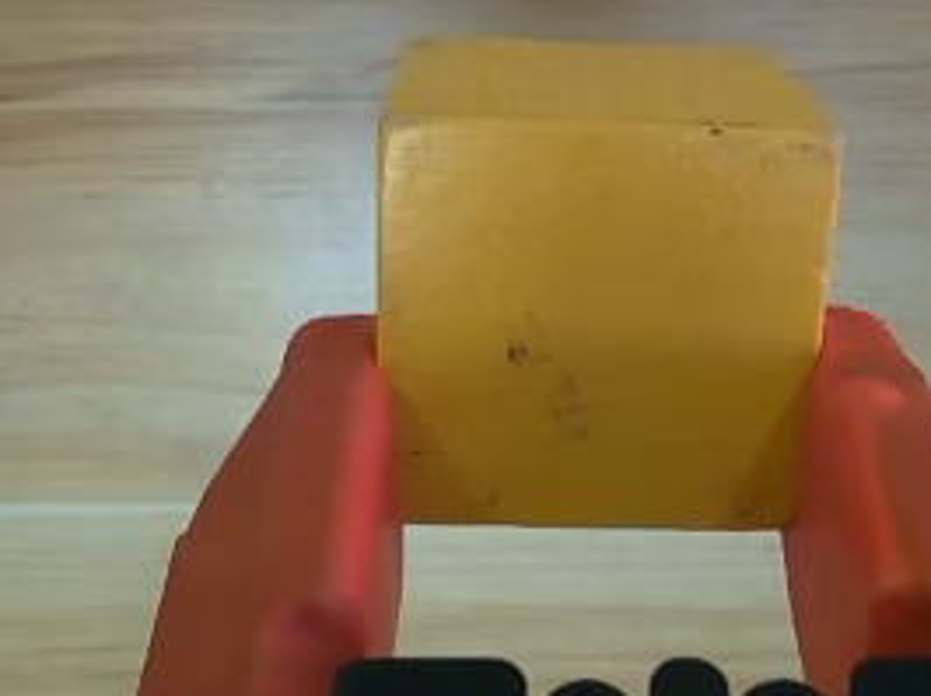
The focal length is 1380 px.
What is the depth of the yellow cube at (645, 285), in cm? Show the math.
Physical size ~ 4.0 cm
Edge pixels: (381, 277), (825, 292)
Apparent size = sqrt((825 - 381)**2 + (292 - 277)**2) = 444 px
Distance from the camera = focal length * physical size / apparent size = 1380 * 4.0 / 444 = 12.4 cm
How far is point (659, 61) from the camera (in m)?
0.142
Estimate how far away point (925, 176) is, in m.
0.301
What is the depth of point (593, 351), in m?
0.127
